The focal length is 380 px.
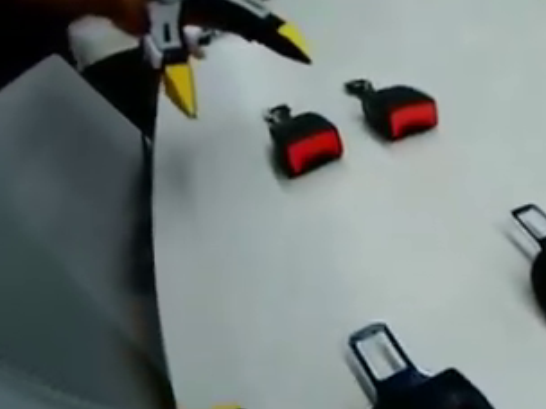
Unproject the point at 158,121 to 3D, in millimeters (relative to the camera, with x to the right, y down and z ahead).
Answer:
(-181, -127, 559)

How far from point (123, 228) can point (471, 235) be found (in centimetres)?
30.0

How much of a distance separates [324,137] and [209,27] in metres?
0.186

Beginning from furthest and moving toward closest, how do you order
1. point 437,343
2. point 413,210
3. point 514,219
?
point 413,210, point 514,219, point 437,343

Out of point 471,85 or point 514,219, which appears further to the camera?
point 471,85

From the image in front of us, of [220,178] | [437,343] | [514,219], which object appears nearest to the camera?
[437,343]

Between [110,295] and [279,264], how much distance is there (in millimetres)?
133

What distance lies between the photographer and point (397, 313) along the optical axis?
0.184 metres

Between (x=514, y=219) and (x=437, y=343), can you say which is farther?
(x=514, y=219)

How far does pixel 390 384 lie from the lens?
0.140m

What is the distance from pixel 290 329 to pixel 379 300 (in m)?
0.052

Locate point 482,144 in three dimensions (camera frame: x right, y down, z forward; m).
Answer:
(0.168, -0.054, 0.275)

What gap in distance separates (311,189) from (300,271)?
0.275ft

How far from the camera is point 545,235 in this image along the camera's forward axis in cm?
16.9

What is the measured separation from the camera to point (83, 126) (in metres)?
0.384

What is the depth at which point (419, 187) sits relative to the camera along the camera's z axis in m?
0.256

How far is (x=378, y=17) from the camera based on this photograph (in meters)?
0.749

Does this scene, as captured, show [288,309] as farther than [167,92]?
No

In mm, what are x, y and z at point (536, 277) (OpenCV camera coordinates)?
(132, 36, 156)

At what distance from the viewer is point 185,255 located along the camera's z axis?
281 mm

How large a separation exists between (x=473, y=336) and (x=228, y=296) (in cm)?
14.6

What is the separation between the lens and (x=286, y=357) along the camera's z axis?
0.612 ft

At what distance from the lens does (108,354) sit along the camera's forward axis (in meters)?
0.212
